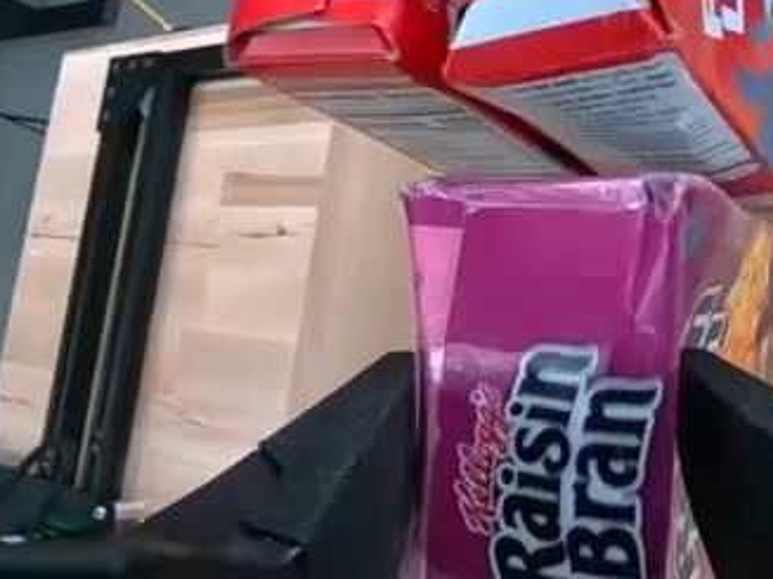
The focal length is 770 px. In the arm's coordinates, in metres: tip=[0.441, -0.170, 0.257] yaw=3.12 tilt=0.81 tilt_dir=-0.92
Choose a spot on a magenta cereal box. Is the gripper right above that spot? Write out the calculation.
Magenta cereal box: at (566, 450)
Where the gripper would land: (554, 378)
Error right in the image ≈ 0.010 m
Error up in the image ≈ -0.010 m
Image right, in the arm's axes = (cos(yaw), sin(yaw)) = (cos(3.12), sin(3.12)) = (-1.000, 0.022)
Image up, in the arm's axes = (-sin(yaw), cos(yaw)) = (-0.022, -1.000)
Move = error right × image right + error up × image up = 0.010 × (-1.000, 0.022) + (-0.010) × (-0.022, -1.000) = (-0.010, 0.010) m
Target = tip + move = (0.441, -0.170) + (-0.010, 0.010) = (0.431, -0.160) m
Length of the move = √((-0.010)² + 0.010²) = 0.014 m
Lined up (within 0.02 m)? 0.014 < 0.02, so yes
